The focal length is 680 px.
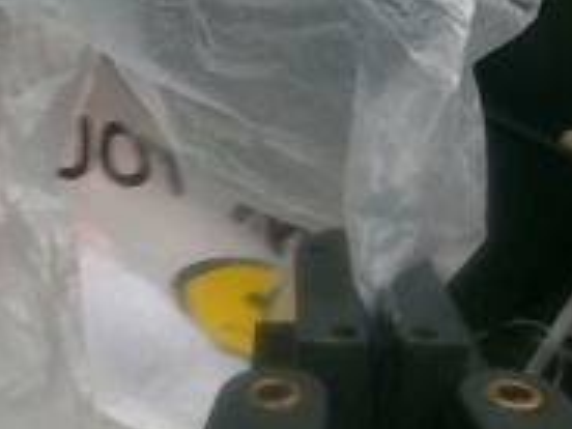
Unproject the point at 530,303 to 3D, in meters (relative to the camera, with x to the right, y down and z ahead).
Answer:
(0.646, 0.235, 1.758)

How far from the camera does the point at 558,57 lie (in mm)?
1879

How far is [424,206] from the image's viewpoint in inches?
3.85

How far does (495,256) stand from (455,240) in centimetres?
182.2

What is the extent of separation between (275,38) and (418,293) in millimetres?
50

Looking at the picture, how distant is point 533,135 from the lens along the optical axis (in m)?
1.114

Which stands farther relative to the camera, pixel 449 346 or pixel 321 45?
pixel 321 45

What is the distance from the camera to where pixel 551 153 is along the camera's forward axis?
43.28 inches

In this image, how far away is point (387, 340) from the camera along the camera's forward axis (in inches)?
3.26

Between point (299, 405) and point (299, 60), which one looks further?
point (299, 60)

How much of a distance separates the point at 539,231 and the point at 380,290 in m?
1.760

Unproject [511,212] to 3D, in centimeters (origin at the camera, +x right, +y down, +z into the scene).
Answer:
(60.2, -0.3, 179.3)

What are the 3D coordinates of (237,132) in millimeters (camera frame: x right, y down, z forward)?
(-9, -15, 125)

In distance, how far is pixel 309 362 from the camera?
0.260ft

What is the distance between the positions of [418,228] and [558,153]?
108.6 centimetres

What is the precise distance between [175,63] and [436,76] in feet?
0.160

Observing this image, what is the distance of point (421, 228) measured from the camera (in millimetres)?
98

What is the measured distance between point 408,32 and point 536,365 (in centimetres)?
172.9

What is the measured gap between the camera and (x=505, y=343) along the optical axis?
71.38 inches

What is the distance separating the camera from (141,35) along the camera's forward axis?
0.406ft
